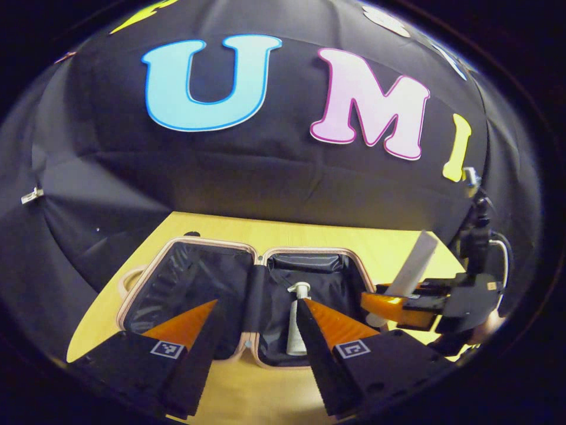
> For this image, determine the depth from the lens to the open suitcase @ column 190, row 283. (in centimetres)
33.9 centimeters
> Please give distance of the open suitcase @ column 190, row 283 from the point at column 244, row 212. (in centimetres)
28.3 centimeters
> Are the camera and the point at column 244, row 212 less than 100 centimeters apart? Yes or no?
yes
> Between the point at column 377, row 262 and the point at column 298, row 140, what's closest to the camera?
the point at column 298, row 140
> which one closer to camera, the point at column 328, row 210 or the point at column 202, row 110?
the point at column 202, row 110
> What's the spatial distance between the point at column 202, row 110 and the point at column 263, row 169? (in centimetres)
22.4 centimeters
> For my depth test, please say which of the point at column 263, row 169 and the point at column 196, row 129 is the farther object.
the point at column 263, row 169
